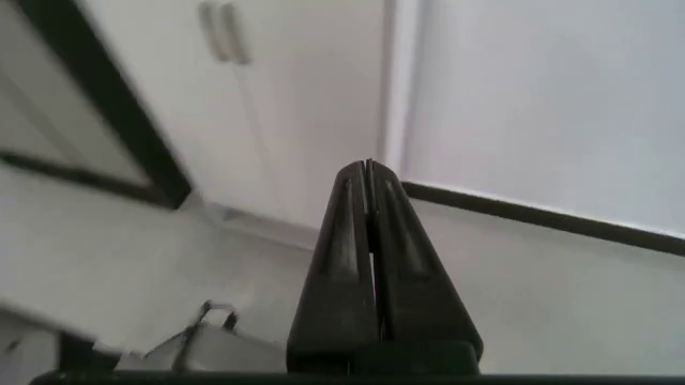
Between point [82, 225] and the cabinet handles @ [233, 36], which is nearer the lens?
the cabinet handles @ [233, 36]
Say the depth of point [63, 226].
about 131.2 cm
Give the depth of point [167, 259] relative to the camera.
about 118.9 cm
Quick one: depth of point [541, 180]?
about 102.9 cm
